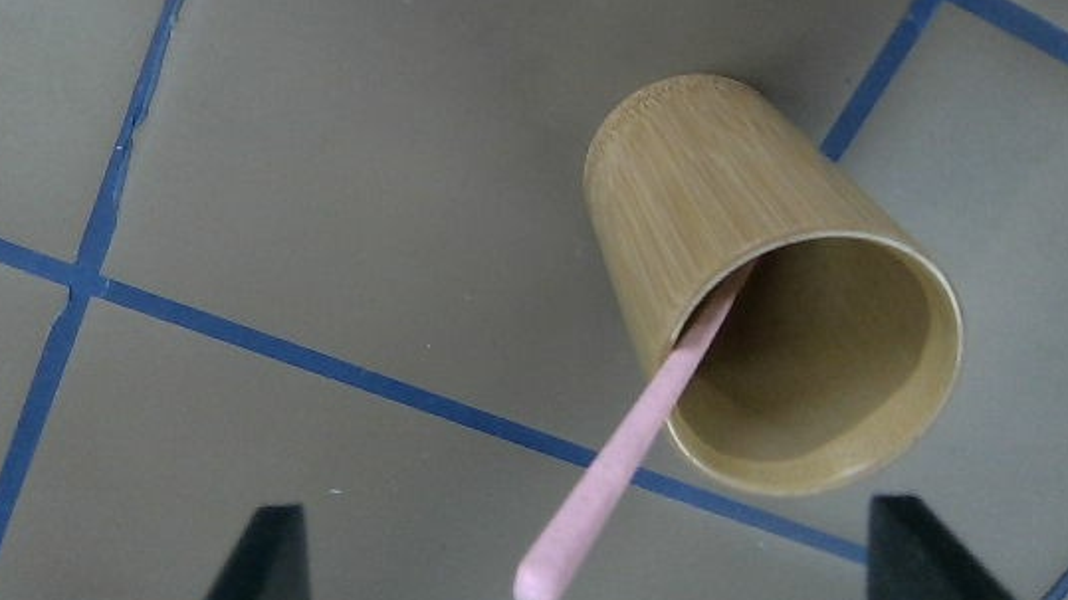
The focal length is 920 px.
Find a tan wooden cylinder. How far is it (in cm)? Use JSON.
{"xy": [829, 373], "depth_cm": 27.6}
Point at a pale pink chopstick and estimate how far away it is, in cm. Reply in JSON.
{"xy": [551, 563], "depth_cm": 14.9}
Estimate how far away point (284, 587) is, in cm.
13.0
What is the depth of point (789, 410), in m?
0.272
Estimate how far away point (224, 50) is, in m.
0.318
